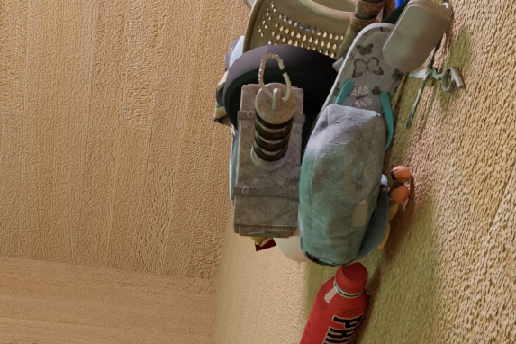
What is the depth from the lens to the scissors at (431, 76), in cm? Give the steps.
Edges: (405, 126), (465, 82)
Actual span across the view ≈ 7.6 cm
Span in the image = √((465 − 405)² + (126 − 82)²) = 74 px
Focal length ≈ 830 px
Depth = focal length × actual span ÷ span in the image = 830 × 7.6 ÷ 74 = 85.2 cm
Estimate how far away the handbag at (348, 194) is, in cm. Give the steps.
Edges: (343, 105), (343, 265)
Actual span across the view ≈ 17.3 cm
Span in the image = 265 − 105 = 160 px
Depth = focal length × actual span ÷ span in the image = 830 × 17.3 ÷ 160 = 89.7 cm
